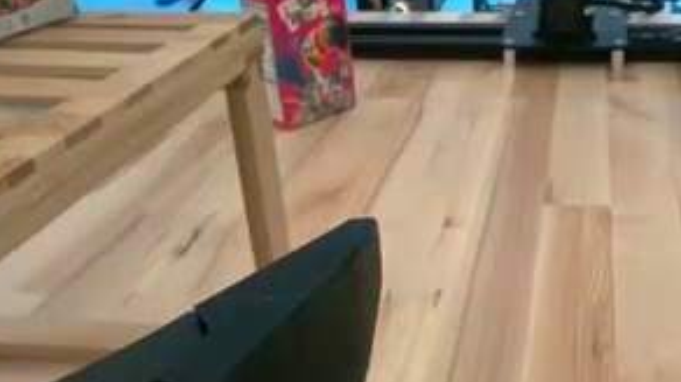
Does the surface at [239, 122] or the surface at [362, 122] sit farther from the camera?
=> When the surface at [239, 122] and the surface at [362, 122] are compared by camera distance, the farther is the surface at [362, 122].
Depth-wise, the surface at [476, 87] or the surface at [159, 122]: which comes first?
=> In this photo, of the surface at [476, 87] and the surface at [159, 122], the one closer to the camera is the surface at [159, 122].
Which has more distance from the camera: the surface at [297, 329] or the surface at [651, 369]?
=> Looking at the surface at [651, 369] and the surface at [297, 329], the one further back is the surface at [651, 369].
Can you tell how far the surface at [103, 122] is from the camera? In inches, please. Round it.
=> The camera sees the surface at [103, 122] at a depth of 9 in.
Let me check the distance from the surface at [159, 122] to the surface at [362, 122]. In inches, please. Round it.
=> distance from the surface at [159, 122] to the surface at [362, 122] is roughly 16 in
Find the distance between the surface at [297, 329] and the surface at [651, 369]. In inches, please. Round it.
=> In the real scene, the surface at [297, 329] and the surface at [651, 369] are separated by 12 in, point to point.
